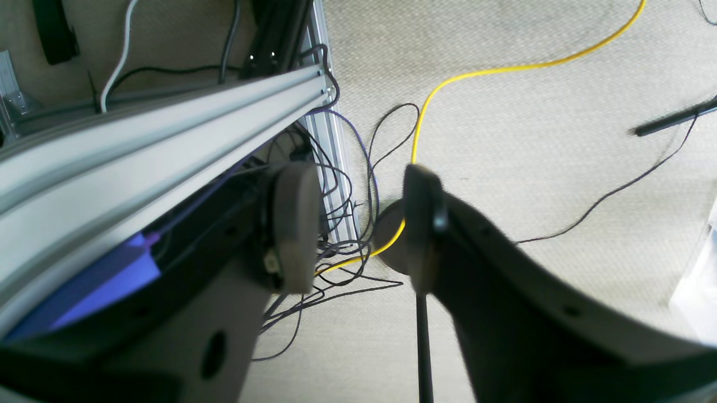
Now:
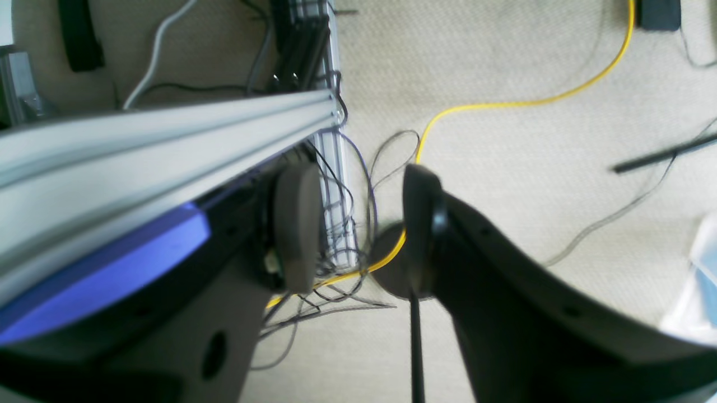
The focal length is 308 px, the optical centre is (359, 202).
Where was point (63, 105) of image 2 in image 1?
[41, 100]
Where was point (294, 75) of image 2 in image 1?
[273, 54]
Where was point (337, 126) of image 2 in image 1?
[329, 105]
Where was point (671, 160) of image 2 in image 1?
[693, 120]
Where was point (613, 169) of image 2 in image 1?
[633, 132]
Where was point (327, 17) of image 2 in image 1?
out of view
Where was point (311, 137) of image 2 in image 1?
[302, 119]
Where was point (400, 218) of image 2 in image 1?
[403, 196]
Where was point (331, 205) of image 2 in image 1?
[330, 190]
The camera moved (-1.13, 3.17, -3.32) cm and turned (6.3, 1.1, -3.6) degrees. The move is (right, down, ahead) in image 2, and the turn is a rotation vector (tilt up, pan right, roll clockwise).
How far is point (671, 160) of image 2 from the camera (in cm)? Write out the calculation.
In image 1: (693, 120)
Lens distortion: too large to triangulate
Estimated depth: about 60.7 cm
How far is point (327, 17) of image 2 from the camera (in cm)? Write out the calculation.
In image 1: out of view, so can't triangulate
Estimated depth: about 56.1 cm
